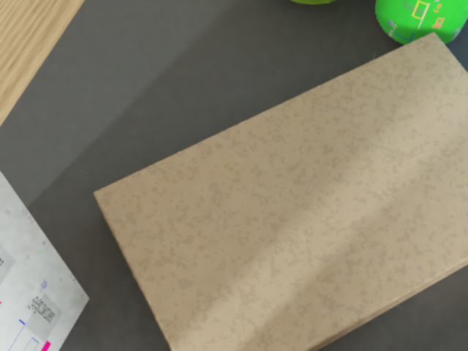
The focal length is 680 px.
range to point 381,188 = 13.2 inches.
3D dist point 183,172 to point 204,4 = 5.0 inches.
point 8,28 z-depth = 48.3 inches.
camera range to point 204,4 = 16.2 inches.
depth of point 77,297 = 12.5 inches.
